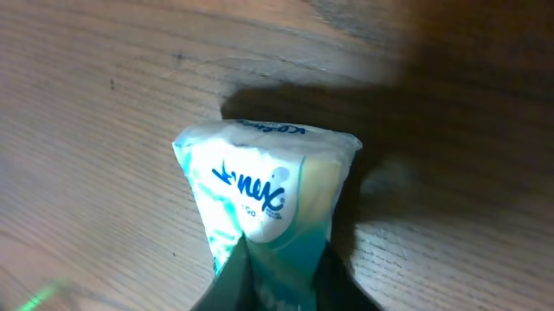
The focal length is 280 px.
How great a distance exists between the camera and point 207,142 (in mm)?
85

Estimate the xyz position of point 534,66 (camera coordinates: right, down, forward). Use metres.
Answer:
(0.061, -0.020, 0.065)

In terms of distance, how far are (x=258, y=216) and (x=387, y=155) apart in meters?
0.04

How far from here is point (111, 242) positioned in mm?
161

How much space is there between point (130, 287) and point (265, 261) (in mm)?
140

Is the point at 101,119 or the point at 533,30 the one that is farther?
the point at 101,119

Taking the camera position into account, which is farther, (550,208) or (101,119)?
(101,119)

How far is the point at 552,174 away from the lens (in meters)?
0.07

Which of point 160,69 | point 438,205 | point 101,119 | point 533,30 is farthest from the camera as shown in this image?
point 101,119

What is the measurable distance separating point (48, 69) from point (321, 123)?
0.13m

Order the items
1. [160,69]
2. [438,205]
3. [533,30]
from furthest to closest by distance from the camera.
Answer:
1. [160,69]
2. [438,205]
3. [533,30]

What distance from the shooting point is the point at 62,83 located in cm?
12.8

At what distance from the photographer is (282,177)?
7.2 cm

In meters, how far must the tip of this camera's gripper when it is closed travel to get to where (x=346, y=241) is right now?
0.03

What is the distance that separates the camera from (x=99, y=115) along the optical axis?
126mm

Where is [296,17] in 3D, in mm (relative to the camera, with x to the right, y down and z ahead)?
(6, -39, 81)

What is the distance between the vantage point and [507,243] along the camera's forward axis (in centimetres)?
8.1

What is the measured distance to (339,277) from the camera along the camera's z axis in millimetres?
64

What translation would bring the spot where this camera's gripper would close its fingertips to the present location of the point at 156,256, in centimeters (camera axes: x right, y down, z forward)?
(-6.3, 2.0, 5.5)

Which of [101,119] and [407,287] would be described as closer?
[407,287]

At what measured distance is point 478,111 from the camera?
2.85 inches

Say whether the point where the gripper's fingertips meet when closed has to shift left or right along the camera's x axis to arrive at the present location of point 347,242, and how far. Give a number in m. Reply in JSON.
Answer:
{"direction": "right", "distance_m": 0.027}

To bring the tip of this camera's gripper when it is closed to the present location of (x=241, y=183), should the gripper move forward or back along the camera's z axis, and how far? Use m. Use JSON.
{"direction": "back", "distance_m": 0.018}

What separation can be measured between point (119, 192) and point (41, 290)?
0.564 ft

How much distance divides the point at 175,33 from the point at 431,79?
8.2 centimetres

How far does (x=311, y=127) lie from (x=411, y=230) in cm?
4.7

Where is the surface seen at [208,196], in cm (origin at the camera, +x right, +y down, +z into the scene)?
(-2.1, 1.3, 8.9)
